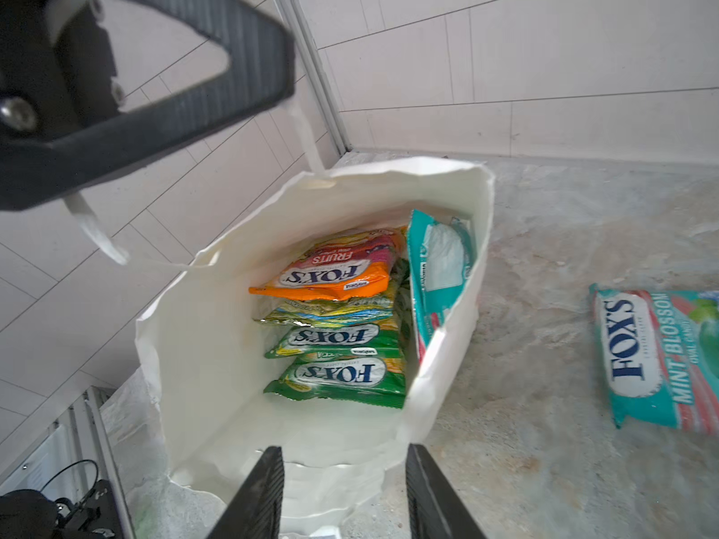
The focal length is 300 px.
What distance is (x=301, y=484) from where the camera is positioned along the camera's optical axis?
19.7 centimetres

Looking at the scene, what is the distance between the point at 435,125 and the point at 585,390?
18.74 inches

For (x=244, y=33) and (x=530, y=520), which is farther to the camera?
(x=530, y=520)

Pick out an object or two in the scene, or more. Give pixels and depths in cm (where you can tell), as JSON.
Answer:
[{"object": "teal packet", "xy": [436, 275], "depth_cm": 25.3}, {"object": "yellow-green packet", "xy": [328, 313], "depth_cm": 27.0}, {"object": "orange packet", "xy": [337, 275], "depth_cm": 27.2}, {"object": "paper bag", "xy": [206, 327]}]

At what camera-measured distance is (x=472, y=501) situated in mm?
253

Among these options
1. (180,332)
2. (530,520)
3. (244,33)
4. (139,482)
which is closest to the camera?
(244,33)

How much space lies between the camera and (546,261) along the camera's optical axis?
376 mm

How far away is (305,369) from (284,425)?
0.190 ft

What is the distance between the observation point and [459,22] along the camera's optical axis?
462 mm

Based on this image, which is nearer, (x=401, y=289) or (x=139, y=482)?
(x=401, y=289)

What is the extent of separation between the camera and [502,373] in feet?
1.024

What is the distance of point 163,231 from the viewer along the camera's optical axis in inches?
21.92

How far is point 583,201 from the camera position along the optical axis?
1.359ft

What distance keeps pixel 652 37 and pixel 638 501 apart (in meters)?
0.428

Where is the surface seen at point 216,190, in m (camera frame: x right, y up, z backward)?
(-0.293, 0.147, -0.607)

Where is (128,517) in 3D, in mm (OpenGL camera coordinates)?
(-290, -291, -343)

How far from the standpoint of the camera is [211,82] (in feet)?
0.255

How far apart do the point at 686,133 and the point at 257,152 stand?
2.165 feet
